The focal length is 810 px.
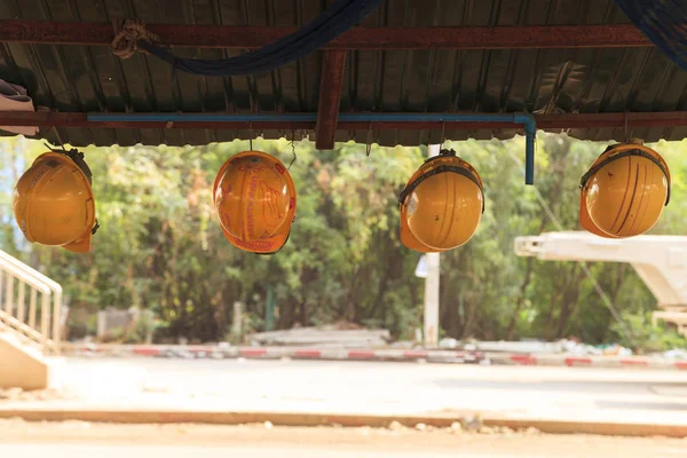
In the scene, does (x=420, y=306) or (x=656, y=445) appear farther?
(x=420, y=306)

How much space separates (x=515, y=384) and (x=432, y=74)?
926 centimetres

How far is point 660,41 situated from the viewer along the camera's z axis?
2807mm

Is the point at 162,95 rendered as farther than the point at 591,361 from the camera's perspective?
No

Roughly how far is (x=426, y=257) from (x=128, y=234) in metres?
6.90

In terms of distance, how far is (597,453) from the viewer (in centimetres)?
860

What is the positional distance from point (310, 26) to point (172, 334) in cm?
1800

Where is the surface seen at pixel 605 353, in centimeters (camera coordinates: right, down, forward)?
(545, 259, 1684)

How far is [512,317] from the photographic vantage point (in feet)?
69.3

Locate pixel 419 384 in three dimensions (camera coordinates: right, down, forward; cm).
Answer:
(119, 243, 1267)

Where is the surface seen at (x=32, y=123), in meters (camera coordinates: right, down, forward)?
(-1.82, -0.62, 4.73)

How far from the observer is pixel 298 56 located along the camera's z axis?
320 centimetres

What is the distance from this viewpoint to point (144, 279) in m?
19.5

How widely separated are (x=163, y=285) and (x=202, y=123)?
15.8 metres

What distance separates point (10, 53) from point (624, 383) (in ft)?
37.7

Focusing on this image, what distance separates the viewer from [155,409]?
9.87 m

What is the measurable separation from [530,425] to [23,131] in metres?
6.99

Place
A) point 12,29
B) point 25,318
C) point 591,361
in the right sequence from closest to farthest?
point 12,29
point 591,361
point 25,318

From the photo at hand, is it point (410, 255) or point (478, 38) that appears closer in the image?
point (478, 38)

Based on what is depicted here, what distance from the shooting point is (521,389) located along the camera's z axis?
40.2 ft

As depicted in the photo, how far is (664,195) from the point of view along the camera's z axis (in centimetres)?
434

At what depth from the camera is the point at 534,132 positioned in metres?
4.68

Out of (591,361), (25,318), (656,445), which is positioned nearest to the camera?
(656,445)
